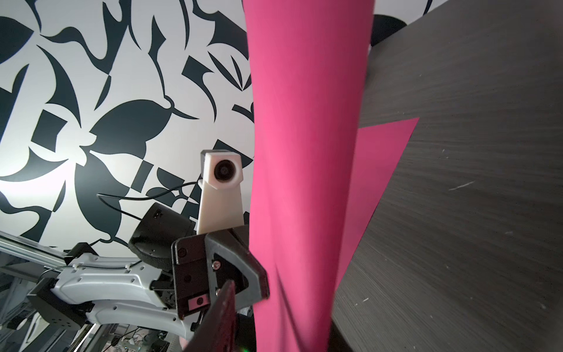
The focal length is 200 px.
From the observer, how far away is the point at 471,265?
0.186 meters

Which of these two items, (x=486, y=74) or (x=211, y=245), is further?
(x=486, y=74)

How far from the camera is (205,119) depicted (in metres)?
0.632

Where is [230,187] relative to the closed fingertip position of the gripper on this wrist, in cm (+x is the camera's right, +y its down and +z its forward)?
(-4.0, -4.3, 9.3)

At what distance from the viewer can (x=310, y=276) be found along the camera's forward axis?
0.070m

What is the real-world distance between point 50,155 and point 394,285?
889mm

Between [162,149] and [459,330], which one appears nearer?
[459,330]

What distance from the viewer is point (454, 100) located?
0.272m

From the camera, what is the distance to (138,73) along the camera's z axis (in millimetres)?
575

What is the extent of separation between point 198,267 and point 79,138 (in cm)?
67.6

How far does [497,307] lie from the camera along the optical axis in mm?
161

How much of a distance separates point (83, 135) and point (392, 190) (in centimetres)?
80.6

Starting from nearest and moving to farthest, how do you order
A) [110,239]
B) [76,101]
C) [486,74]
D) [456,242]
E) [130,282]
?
1. [456,242]
2. [486,74]
3. [130,282]
4. [76,101]
5. [110,239]

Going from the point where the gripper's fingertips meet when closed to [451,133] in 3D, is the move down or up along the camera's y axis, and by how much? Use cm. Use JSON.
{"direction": "up", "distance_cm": 10.4}

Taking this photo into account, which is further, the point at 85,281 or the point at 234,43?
the point at 234,43

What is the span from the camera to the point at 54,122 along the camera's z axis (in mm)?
563

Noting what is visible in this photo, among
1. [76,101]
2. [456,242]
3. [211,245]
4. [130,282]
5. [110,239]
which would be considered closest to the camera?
[211,245]

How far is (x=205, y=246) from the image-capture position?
0.174m

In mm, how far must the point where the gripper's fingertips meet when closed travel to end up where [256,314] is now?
53

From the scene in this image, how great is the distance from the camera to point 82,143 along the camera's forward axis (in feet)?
1.924

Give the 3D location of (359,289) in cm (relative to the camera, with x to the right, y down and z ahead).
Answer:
(12.6, 14.9, 27.9)

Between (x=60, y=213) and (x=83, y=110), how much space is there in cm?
31.2

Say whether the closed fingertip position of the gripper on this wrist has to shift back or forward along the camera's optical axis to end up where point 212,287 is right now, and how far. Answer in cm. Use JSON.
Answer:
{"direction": "forward", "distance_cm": 7.0}

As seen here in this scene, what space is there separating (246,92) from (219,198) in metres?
0.531

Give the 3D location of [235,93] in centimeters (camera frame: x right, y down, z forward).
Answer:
(-11.7, -25.2, 63.2)

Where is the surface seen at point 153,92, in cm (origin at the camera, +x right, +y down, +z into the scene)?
(-35.4, -24.0, 59.1)

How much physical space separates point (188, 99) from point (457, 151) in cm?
64.3
